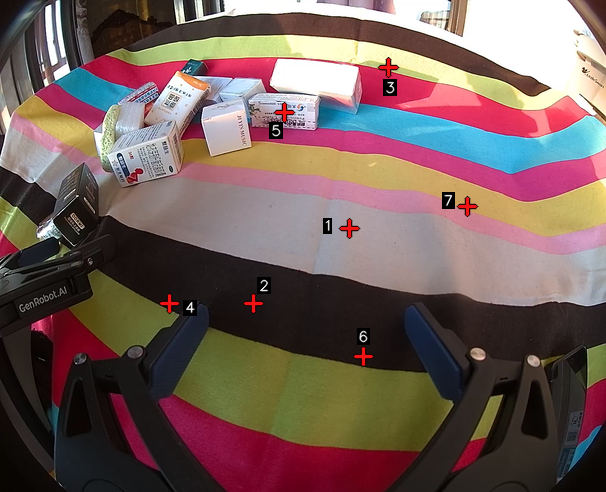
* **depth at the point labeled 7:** 17.1cm.
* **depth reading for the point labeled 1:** 15.7cm.
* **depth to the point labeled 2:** 12.7cm.
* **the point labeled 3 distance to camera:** 23.9cm.
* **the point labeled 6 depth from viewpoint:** 10.9cm.
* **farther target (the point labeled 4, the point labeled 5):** The point labeled 5.
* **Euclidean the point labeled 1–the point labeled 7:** 11.8cm.
